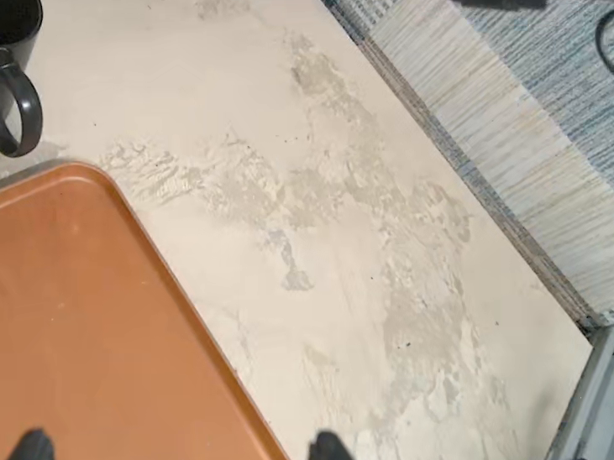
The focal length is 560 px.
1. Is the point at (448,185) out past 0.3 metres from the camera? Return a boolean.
True
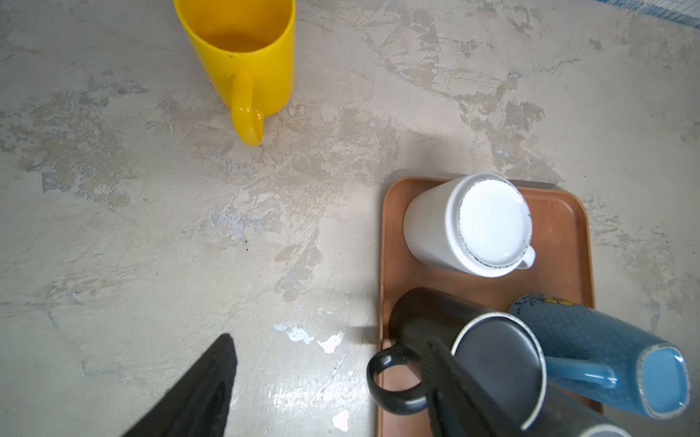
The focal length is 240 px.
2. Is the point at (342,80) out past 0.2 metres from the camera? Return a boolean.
True
